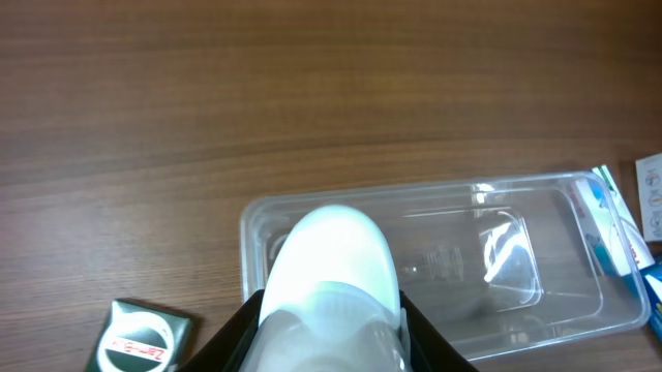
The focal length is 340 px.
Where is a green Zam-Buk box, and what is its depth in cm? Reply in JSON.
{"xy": [143, 336], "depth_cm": 27.3}
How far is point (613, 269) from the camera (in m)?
0.366
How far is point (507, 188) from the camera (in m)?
0.390
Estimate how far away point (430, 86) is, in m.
0.416
